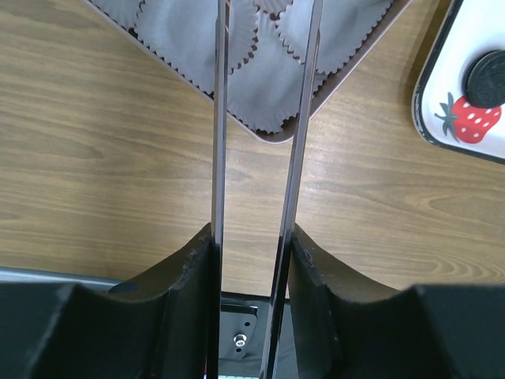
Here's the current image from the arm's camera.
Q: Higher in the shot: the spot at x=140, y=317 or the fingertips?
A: The fingertips.
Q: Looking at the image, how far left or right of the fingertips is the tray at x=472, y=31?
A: 175 millimeters to the right.
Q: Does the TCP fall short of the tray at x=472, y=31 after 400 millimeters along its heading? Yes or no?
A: No.
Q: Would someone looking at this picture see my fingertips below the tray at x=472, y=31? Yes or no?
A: Yes.
